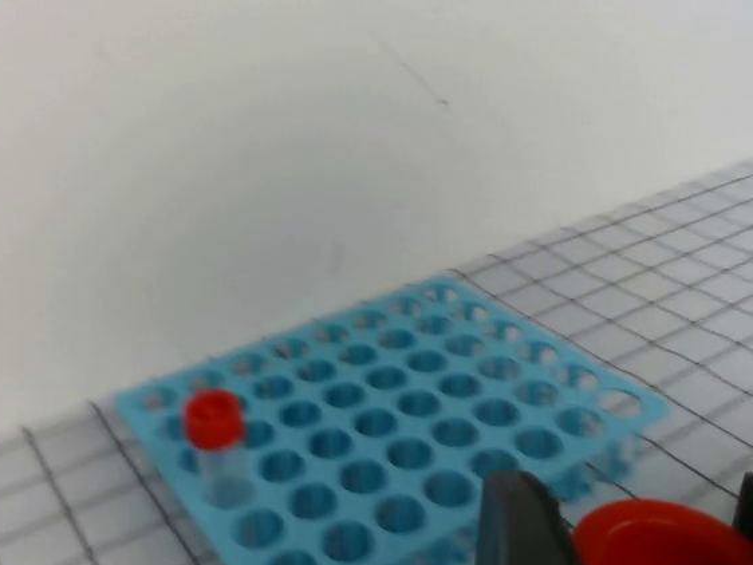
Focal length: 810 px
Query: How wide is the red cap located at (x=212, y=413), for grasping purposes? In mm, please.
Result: 29 mm.
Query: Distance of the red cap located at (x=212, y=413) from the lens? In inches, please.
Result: 16.9 in.
